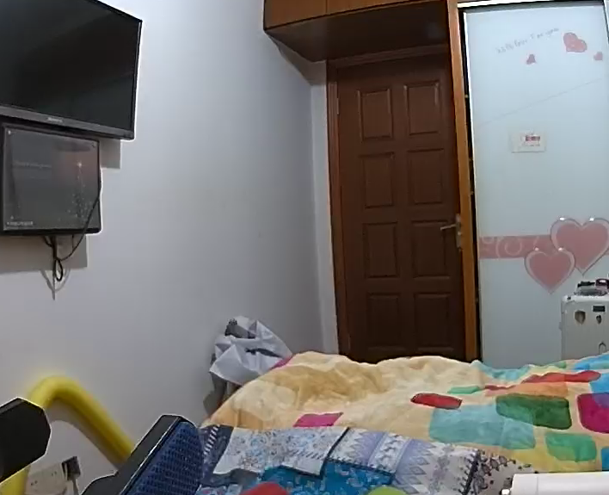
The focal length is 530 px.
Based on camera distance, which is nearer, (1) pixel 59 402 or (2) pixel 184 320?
(1) pixel 59 402

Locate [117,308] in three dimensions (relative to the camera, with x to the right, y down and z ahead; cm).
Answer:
(-64.4, 19.5, 173.1)

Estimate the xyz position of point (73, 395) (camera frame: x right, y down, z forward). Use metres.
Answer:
(-0.716, 0.423, 1.461)

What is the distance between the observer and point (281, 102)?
2952 mm

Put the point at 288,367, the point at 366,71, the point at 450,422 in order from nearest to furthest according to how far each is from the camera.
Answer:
the point at 450,422
the point at 288,367
the point at 366,71

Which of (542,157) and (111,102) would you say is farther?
(542,157)

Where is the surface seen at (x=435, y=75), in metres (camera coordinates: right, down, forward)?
(0.740, -1.027, 2.972)

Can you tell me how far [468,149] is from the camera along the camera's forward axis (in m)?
2.306

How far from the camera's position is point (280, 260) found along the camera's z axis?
2.863 m

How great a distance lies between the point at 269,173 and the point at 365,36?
3.139ft

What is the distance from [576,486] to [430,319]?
264.1cm

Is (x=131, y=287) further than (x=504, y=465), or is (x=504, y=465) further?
(x=131, y=287)

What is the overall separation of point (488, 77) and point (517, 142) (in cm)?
34.0

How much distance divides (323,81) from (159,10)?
1537mm

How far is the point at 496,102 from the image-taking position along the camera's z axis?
226.2 cm

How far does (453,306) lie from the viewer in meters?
2.950

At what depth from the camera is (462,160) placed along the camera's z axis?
2.316 meters

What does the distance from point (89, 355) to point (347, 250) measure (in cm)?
194.1

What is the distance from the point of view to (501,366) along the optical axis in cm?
226.5

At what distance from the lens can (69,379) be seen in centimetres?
147.2

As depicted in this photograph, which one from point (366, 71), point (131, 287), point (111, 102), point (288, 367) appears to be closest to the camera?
point (288, 367)

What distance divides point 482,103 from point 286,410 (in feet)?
5.919

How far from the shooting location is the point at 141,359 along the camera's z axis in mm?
1813
